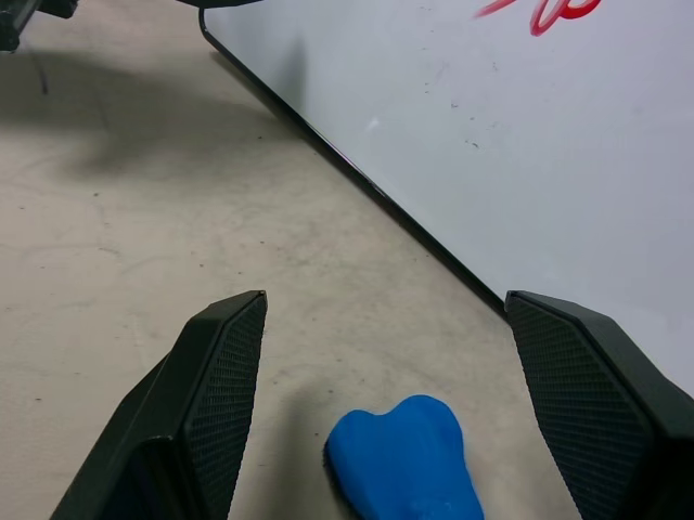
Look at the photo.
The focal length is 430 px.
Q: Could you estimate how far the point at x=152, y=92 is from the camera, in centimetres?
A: 21.5 cm.
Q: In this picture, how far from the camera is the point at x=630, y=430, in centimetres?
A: Looks like 6.1 cm.
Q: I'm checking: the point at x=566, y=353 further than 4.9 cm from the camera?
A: Yes.
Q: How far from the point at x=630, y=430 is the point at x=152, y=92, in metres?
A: approx 0.234 m
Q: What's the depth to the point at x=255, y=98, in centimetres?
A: 23.7 cm or so.
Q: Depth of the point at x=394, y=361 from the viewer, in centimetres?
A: I'd estimate 15.1 cm.
